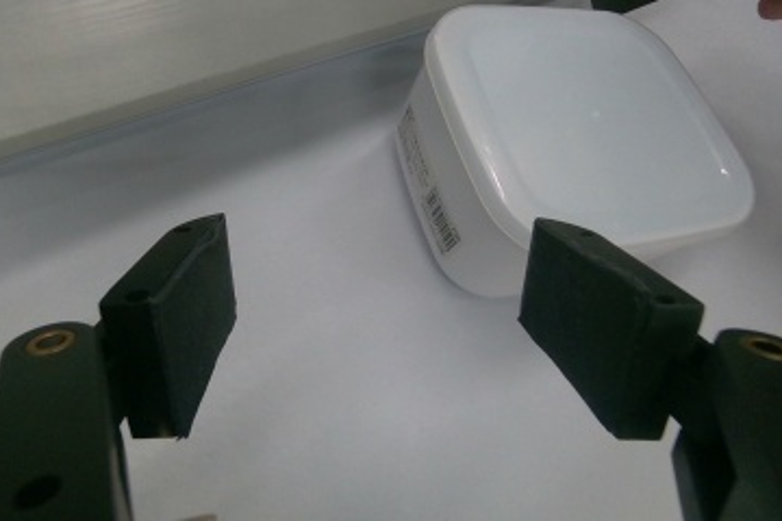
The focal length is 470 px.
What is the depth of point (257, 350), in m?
0.179
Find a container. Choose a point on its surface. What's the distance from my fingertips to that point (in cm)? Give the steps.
Where the fingertips would meet: at (389, 269), depth ≈ 11.2 cm
Container: at (559, 126), depth ≈ 17.6 cm
Forward = object depth − fingertip depth = 17.6 − 11.2 = 6.4 cm
Right of the fingertips ≈ 6.9 cm
Down from the fingertips ≈ -5.2 cm
Distance = √(forward² + right² + down²) = √(6.4² + 6.9² + (-5.2)²) = 10.8 cm
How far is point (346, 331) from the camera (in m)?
0.191
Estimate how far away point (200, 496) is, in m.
0.155
